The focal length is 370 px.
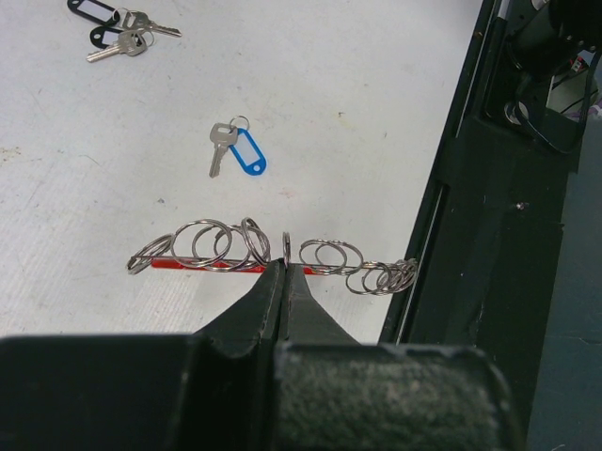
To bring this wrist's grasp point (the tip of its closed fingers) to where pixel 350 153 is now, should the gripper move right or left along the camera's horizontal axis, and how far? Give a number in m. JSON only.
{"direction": "right", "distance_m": 0.055}

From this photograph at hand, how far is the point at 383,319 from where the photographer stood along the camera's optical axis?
0.330 m

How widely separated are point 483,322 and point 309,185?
207 millimetres

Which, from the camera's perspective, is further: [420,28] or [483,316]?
[420,28]

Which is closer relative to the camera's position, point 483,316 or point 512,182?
point 483,316

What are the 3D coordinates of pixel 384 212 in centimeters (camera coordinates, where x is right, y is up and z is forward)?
(8.1, 1.6, 35.1)

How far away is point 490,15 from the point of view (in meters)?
0.435

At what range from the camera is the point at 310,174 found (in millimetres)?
346

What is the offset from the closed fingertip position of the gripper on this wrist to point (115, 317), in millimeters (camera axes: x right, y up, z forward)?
(-140, -52, 140)

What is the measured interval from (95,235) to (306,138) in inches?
7.99

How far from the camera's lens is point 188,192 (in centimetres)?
32.2

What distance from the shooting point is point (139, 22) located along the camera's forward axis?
34.7 cm

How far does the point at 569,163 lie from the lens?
404mm

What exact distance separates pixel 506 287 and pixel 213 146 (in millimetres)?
309

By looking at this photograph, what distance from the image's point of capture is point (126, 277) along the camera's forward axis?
298 millimetres

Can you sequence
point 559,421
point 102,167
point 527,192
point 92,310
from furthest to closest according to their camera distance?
1. point 527,192
2. point 559,421
3. point 102,167
4. point 92,310

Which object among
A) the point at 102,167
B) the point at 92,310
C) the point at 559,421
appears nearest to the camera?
the point at 92,310

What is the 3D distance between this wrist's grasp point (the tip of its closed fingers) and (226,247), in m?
0.169

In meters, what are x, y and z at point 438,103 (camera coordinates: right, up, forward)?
(0.149, 0.134, 0.391)

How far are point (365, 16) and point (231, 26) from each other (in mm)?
146

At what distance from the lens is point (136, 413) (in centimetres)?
3.0

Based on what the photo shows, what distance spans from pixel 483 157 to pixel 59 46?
42.3cm

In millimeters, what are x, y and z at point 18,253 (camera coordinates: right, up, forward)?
(-221, -18, 287)

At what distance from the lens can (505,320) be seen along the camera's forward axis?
1.142ft

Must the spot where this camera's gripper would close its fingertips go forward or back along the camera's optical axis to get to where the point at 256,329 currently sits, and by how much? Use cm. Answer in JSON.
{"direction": "back", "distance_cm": 6.7}

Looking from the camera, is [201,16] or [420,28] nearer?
[201,16]

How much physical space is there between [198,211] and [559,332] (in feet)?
1.183
